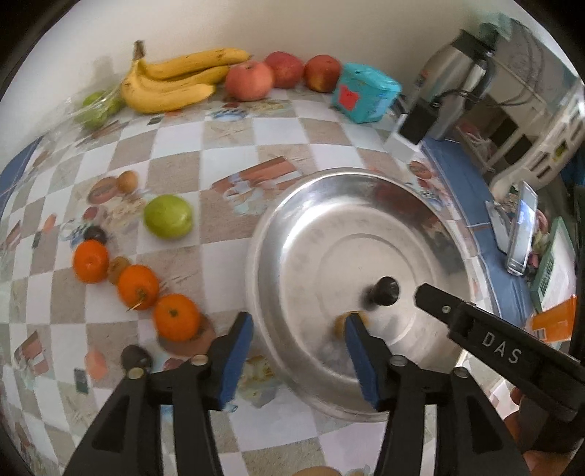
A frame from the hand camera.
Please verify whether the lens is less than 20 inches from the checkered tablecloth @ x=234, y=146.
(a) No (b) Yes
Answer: (b)
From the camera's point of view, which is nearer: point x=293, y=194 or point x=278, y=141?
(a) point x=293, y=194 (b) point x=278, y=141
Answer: (a)
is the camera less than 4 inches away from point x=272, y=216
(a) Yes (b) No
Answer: (b)
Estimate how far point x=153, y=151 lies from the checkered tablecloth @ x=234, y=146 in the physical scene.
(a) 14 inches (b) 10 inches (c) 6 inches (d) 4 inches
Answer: (d)
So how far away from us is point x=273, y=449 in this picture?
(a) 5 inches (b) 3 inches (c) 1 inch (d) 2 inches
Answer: (a)
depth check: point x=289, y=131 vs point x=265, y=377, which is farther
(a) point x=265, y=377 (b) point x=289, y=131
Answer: (b)
